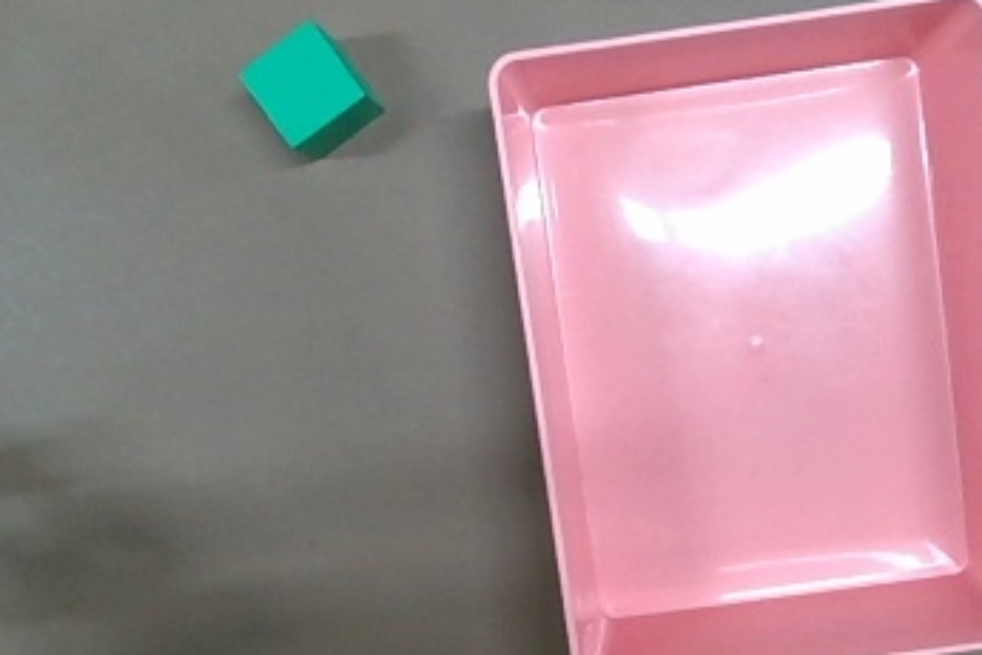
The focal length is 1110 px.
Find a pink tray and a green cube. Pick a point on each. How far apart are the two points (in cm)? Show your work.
Pink tray: pixel (764, 220), depth ≈ 62.2 cm
Green cube: pixel (314, 98), depth ≈ 57.7 cm
Difference in the image plane ≈ 24.8 cm
Depth difference = 62.2 − 57.7 = 4.5 cm
Distance = √(difference in the image plane² + depth difference²) = √(24.8² + 4.5²) = 25.2 cm
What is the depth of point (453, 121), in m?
0.62
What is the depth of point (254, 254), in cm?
63.2
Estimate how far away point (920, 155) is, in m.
0.61
